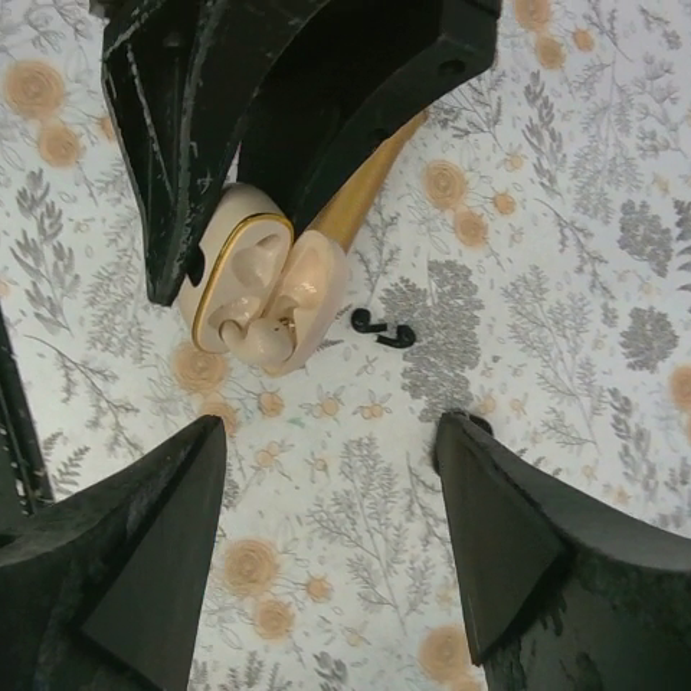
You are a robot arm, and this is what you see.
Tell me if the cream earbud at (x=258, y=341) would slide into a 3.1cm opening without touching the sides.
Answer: yep
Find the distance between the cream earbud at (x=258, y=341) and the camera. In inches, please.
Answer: It's about 7.9in away.
